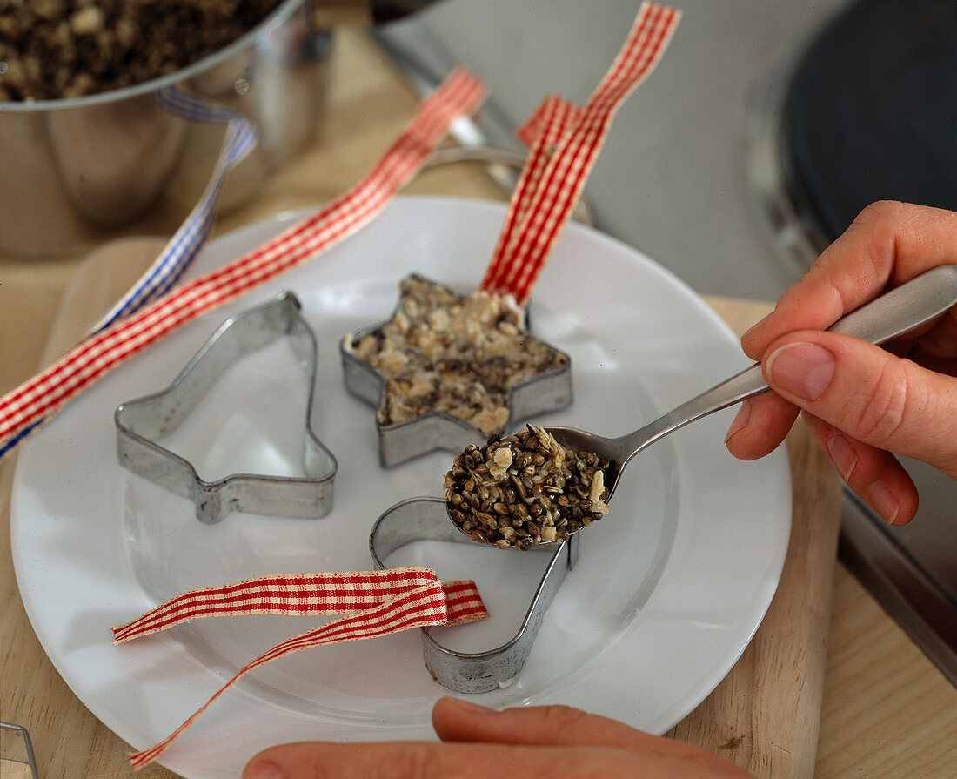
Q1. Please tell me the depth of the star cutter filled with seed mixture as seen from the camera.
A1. Roughly 17.6 in.

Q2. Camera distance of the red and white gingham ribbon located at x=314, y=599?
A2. Roughly 15.7 in.

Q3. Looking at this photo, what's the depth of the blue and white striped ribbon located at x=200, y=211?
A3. Roughly 19.3 in.

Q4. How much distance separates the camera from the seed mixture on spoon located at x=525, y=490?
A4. Roughly 15.7 in.

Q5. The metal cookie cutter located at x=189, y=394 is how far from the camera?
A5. Roughly 17.9 in.

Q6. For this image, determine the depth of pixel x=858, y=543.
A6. Roughly 17.2 in.

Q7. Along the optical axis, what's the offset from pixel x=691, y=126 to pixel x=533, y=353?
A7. Roughly -4.6 in.

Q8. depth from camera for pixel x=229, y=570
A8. Roughly 16.7 in.

